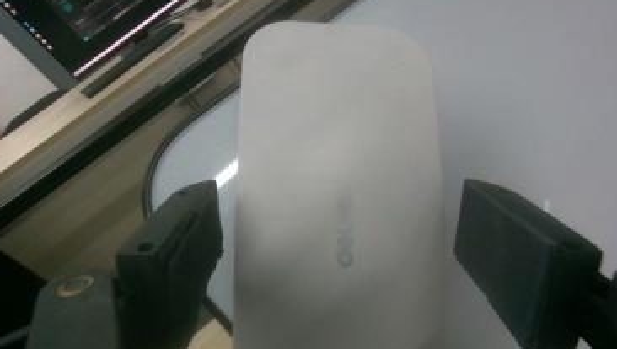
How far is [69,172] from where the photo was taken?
2.899 ft

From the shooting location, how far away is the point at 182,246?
0.237ft

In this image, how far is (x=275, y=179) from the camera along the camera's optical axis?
0.312ft

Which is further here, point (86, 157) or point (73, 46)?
point (73, 46)

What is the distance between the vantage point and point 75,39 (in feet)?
5.052

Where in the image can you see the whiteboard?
(553,80)

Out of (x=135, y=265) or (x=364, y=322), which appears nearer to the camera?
(x=135, y=265)

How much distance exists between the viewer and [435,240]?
0.094 m

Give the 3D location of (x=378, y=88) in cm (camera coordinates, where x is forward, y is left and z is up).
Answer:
(10.2, -1.9, 2.4)

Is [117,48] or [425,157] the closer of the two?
[425,157]

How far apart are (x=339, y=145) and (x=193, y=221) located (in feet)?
0.138

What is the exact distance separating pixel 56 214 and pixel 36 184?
19.38 inches

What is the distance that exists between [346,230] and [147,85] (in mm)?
1318

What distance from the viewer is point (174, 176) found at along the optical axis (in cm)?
12.7

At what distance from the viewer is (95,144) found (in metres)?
0.904

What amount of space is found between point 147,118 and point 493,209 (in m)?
1.001

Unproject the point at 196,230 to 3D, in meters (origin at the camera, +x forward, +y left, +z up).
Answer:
(0.079, 0.025, -0.012)

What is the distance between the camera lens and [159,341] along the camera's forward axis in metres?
0.067

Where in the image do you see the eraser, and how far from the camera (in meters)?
(334, 189), 0.095 meters

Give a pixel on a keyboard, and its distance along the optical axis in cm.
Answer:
(134,59), 141.4 cm
